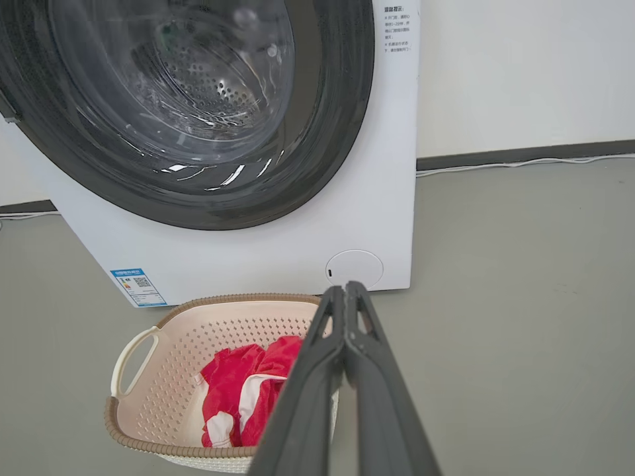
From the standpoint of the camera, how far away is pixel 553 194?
0.779 m

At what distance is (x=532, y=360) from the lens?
1.629 feet

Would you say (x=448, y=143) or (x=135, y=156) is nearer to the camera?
(x=135, y=156)

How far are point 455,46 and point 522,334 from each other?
64.5cm

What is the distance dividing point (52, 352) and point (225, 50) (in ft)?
2.352

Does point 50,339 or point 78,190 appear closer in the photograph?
point 78,190

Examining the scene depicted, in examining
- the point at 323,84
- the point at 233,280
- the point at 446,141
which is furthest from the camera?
the point at 446,141

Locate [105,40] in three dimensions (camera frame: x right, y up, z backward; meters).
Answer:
(-0.271, 0.253, -0.428)

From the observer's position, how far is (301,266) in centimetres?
62.8

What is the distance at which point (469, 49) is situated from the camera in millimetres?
737

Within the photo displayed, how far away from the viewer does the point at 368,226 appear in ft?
1.826

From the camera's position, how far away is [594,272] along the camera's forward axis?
592 millimetres

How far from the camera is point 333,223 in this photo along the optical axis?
0.555 meters

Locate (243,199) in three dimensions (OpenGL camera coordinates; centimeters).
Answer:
(-11.2, 5.7, -51.2)

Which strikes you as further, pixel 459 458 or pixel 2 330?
pixel 2 330

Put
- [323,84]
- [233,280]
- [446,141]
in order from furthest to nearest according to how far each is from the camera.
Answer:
[446,141] > [233,280] > [323,84]

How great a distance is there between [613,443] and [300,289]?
0.532 m

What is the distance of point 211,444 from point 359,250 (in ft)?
1.186

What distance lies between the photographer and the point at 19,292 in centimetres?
90.4

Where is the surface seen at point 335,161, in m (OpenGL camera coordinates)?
(0.026, 0.106, -0.459)

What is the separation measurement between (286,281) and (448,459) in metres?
0.392

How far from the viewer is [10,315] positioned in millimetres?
836

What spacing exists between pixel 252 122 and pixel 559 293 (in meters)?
0.610
